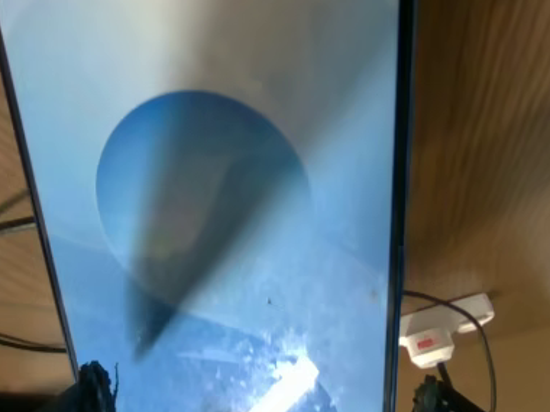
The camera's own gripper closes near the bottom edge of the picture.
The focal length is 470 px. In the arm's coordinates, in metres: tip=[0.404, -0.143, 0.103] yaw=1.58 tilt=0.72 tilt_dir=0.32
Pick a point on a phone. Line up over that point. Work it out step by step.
Phone: at (222, 139)
Spot straight below the gripper: (248, 357)
Offset right in the image ≈ 0.003 m
Offset up in the image ≈ 0.033 m
Image right, in the arm's axes = (cos(yaw), sin(yaw)) = (cos(1.58), sin(1.58)) = (-0.009, 1.000)
Image up, in the arm's axes = (-sin(yaw), cos(yaw)) = (-1.000, -0.009)
Move = offset right × image right + offset up × image up = 0.003 × (-0.009, 1.000) + 0.033 × (-1.000, -0.009) = (-0.033, 0.003) m
New position = tip + move = (0.404, -0.143) + (-0.033, 0.003) = (0.371, -0.140) m
Length of the move = √((-0.033)² + 0.003²) = 0.033 m
Lined up to begin with (within 0.02 m)? 0.033 ≥ 0.02, so no
